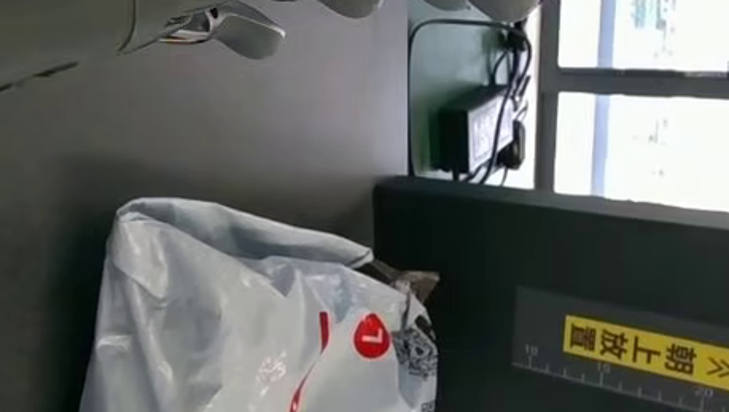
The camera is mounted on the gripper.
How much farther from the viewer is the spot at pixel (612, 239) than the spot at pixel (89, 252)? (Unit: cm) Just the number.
8.7

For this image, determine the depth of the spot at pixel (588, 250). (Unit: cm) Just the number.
33.4

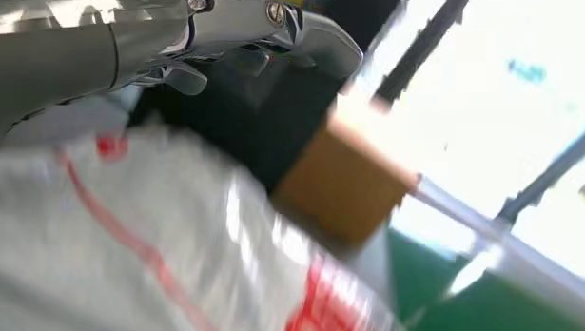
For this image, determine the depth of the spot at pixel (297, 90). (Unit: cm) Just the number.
29.8

